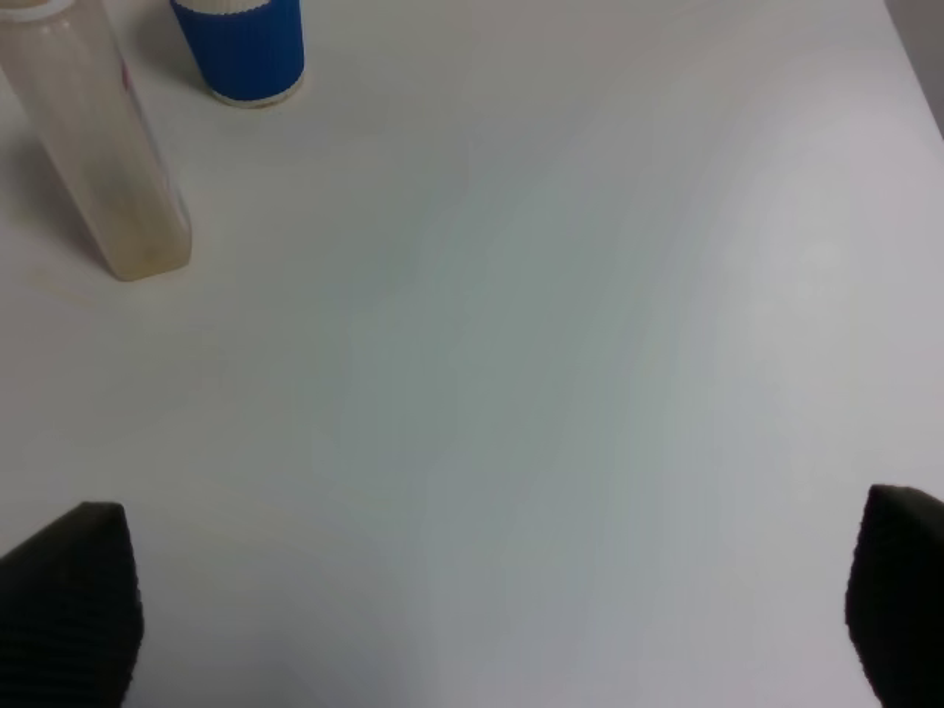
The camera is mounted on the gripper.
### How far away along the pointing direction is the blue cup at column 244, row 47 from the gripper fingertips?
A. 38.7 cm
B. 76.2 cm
A. 38.7 cm

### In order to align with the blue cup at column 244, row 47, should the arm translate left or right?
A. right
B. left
B. left

